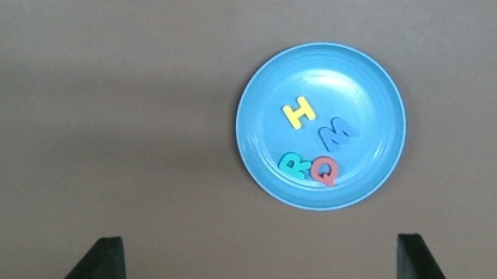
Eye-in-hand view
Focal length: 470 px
Prompt: Along the approach direction, how far must the gripper still advance to reach the blue plate @ [320, 113]?
A. 25 cm
B. 39 cm
Response: B.

Prompt: gripper has to go right for the blue plate @ [320, 113]?
A. Yes
B. No
Response: A.

